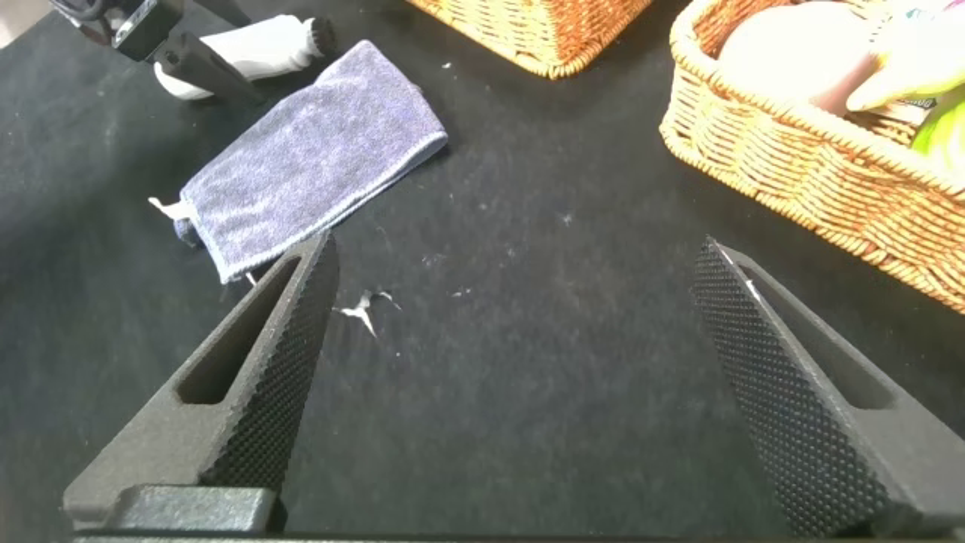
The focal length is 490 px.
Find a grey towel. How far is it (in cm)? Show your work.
Location: (353, 130)
Opposite edges: (202, 240), (412, 86)
Apparent span = sqrt((412 - 202)^2 + (240 - 86)^2) = 260 px
Real span ≈ 16.9 cm
Depth = focal length * real span / apparent span = 490 * 16.9 / 260 = 31.9 cm
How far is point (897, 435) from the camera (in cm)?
6.9
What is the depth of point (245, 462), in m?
0.079
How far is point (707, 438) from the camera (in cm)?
21.8
